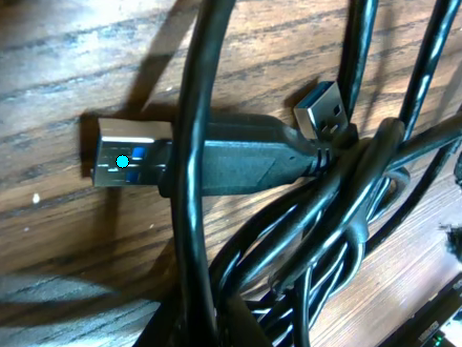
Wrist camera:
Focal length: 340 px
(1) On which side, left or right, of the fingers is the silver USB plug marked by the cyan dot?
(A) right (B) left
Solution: (B)
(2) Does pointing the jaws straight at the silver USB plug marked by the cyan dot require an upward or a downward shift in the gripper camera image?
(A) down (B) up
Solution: (B)
